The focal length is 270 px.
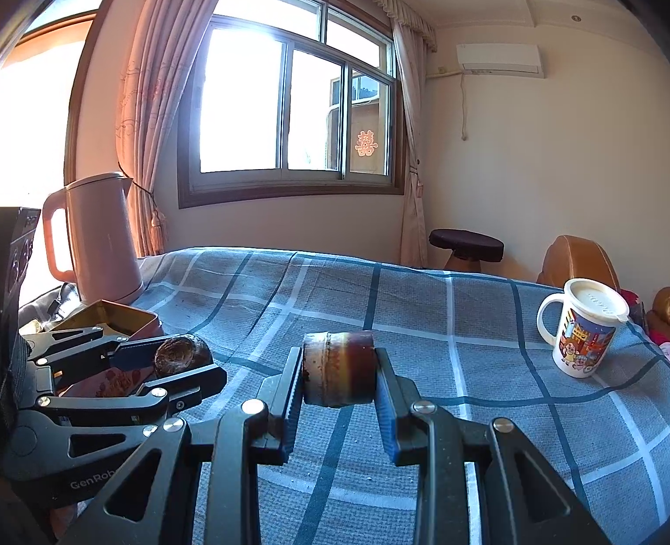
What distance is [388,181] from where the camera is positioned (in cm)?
217.0

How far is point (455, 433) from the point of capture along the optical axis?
0.199 ft

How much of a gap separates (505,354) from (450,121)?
2.460 m

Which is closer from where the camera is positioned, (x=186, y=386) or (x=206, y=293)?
(x=186, y=386)

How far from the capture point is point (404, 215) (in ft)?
7.561

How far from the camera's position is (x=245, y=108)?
1.184 m

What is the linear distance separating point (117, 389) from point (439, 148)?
2645 mm

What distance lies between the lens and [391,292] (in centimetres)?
34.7

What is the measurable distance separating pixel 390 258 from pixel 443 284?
2.054 metres

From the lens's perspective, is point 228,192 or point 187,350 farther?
point 228,192

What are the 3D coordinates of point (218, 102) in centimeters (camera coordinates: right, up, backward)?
(-58.3, 86.7, -106.1)

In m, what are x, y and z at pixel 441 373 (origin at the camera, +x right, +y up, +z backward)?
(0.108, -0.101, -0.242)

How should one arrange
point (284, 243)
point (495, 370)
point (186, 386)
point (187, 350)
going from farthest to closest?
1. point (284, 243)
2. point (495, 370)
3. point (187, 350)
4. point (186, 386)

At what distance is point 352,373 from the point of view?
0.098 metres

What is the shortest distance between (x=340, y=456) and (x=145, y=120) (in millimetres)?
1174

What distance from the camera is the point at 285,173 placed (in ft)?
4.768

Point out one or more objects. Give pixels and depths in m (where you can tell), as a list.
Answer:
- tin box [109,317]: 0.272 m
- pink kettle [98,242]
- lid [596,299]

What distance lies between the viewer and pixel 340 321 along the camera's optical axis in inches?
12.62
